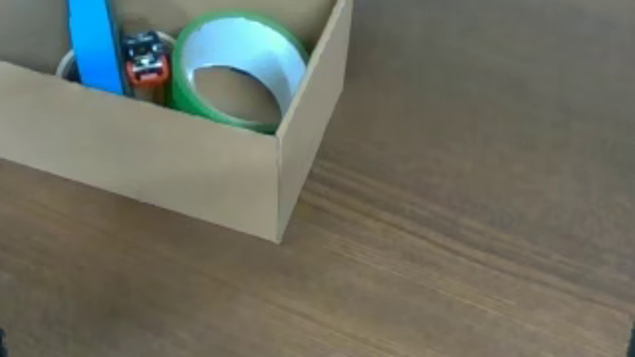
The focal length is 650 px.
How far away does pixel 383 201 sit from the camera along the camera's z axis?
41.1 cm

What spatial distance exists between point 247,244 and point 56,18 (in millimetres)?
206

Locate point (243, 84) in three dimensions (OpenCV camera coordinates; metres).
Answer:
(-0.051, -0.066, 0.443)

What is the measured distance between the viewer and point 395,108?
456 millimetres

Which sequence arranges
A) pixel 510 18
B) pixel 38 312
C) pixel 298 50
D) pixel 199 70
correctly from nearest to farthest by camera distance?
1. pixel 38 312
2. pixel 298 50
3. pixel 199 70
4. pixel 510 18

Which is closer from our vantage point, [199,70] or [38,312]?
[38,312]

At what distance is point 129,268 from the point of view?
0.376 m

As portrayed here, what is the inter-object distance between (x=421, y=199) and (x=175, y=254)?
0.509 ft

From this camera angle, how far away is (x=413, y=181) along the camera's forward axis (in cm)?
42.1

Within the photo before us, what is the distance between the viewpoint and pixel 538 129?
0.451 meters

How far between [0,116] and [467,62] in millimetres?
324

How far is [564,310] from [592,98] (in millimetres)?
177

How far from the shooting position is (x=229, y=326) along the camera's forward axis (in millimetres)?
360

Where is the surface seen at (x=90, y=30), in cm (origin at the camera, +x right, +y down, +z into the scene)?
(-13.3, -8.7, 37.2)

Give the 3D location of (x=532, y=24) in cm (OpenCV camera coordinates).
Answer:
(17.6, -12.6, 51.5)

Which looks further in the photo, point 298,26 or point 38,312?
point 298,26

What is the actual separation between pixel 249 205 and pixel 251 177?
3.0cm

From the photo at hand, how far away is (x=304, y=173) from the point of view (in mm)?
406

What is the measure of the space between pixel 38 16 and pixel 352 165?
8.95 inches

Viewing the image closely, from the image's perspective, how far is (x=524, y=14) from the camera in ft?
1.709

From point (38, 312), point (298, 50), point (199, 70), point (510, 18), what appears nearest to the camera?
point (38, 312)

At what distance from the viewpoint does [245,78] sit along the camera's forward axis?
0.444m
